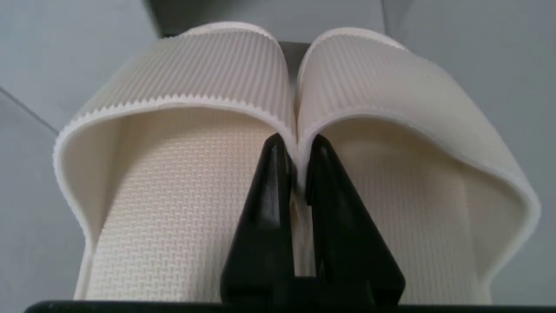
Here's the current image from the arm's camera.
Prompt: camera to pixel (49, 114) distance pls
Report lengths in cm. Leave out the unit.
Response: 44.2

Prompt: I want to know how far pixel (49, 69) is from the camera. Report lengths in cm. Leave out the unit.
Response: 35.7

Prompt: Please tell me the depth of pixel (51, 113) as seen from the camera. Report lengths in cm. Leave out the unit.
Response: 44.1

